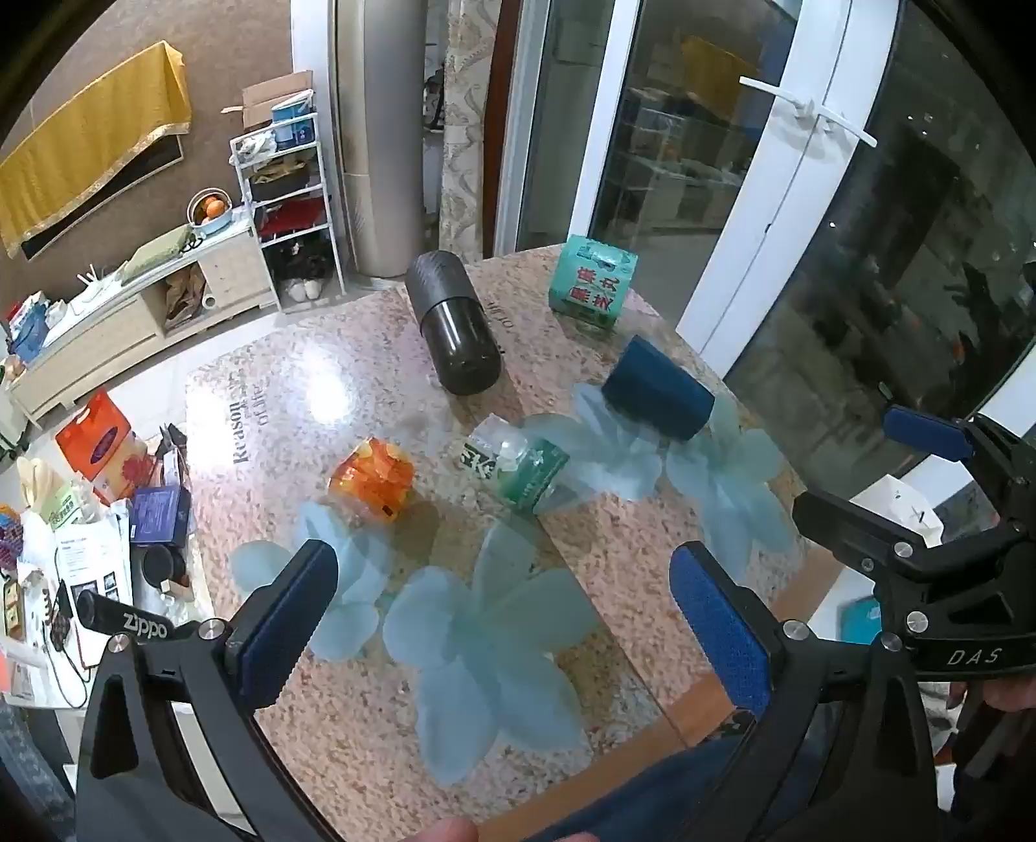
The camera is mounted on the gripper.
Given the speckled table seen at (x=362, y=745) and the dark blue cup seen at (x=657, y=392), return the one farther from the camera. dark blue cup
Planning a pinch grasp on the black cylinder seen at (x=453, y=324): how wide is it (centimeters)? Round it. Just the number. 7
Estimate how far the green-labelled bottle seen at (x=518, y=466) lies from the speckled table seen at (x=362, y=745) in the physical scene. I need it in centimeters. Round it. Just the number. 28
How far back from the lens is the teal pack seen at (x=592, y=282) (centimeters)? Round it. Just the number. 44
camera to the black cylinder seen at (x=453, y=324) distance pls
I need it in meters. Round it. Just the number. 0.39
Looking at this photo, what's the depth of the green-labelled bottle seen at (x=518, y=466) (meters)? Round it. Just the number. 0.32
